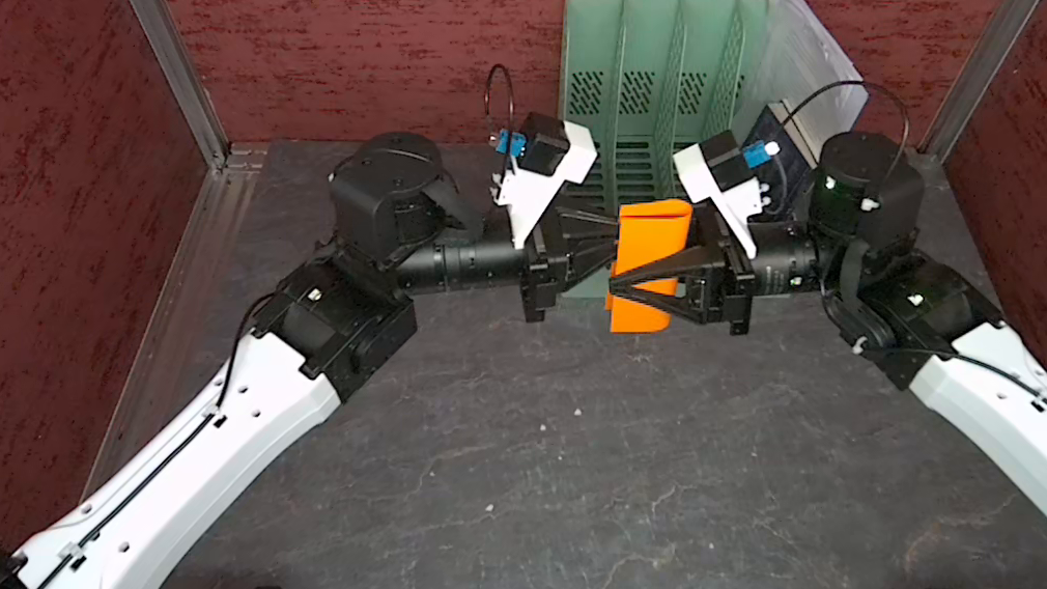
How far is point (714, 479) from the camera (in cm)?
89.2
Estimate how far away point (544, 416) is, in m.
0.941
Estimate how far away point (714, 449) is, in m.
0.916
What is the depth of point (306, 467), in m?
0.901
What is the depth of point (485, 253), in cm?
53.4
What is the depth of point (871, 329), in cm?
51.6
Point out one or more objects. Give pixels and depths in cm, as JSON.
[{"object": "dark blue notebook", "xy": [766, 131], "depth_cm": 104.1}, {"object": "white paper sheets", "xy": [807, 72], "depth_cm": 98.5}, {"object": "green file organizer", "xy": [657, 75], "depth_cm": 114.8}]
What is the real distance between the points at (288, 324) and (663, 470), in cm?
56.9
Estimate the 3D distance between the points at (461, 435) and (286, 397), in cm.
50.0
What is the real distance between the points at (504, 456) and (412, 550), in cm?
14.6
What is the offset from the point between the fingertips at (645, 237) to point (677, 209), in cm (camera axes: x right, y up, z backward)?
2.1, 2.1, 2.0
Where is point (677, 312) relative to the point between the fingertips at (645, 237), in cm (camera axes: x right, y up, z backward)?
2.5, -5.8, -0.3
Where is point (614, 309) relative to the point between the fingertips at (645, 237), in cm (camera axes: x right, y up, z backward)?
-2.2, -5.8, -2.3
